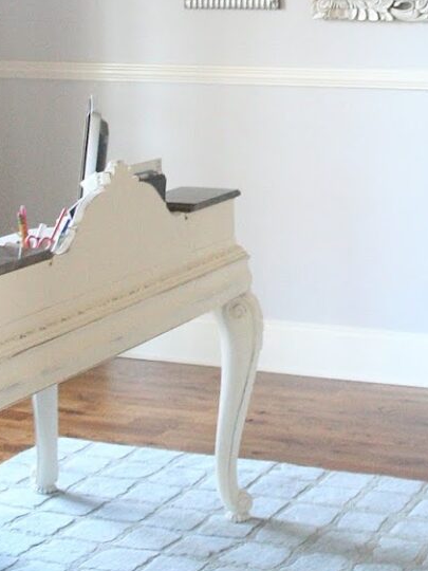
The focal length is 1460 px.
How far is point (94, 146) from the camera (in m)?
3.510
